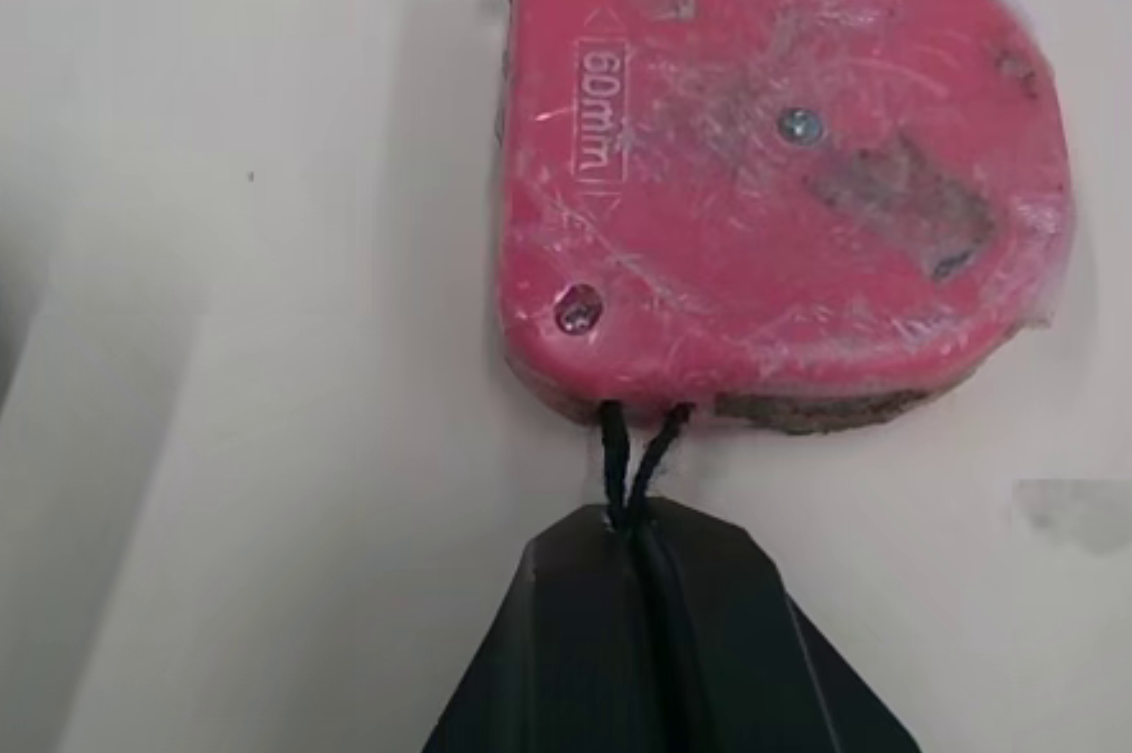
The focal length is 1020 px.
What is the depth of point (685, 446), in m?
0.109
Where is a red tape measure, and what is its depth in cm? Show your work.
Location: (777, 160)
Edge pixels: (503, 169), (1069, 169)
Span in pixels = 1069 − 503 = 566 px
True span ≈ 6.1 cm
Depth = focal length × true span / span in pixels = 1020 × 6.1 / 566 = 11.0 cm
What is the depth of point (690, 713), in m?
0.065
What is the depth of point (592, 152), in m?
0.104
